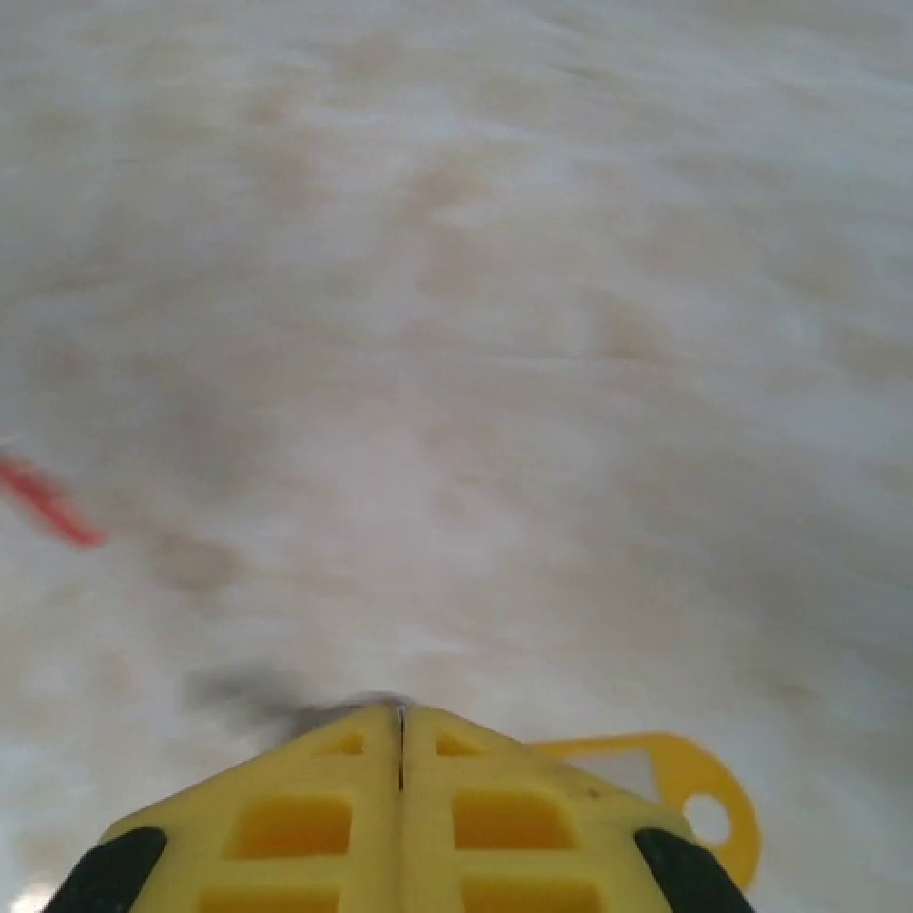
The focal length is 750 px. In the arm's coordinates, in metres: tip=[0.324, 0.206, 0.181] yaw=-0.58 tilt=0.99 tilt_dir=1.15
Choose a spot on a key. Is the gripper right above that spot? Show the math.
Key: at (685, 788)
Where the gripper would land: (523, 833)
Offset right in the image ≈ 0.051 m
Offset up in the image ≈ 0.012 m
Image right, in the arm's axes = (cos(yaw), sin(yaw)) = (cos(-0.58), sin(-0.58)) = (0.836, -0.548)
Image up, in the arm's axes = (-sin(yaw), cos(yaw)) = (0.548, 0.836)
Move = offset right × image right + offset up × image up = 0.051 × (0.836, -0.548) + 0.012 × (0.548, 0.836) = (0.049, -0.018) m
New position = tip + move = (0.324, 0.206) + (0.049, -0.018) = (0.373, 0.188) m
Length of the move = √(0.049² + (-0.018)²) = 0.052 m
Lined up (within 0.02 m)? 0.052 ≥ 0.02, so no
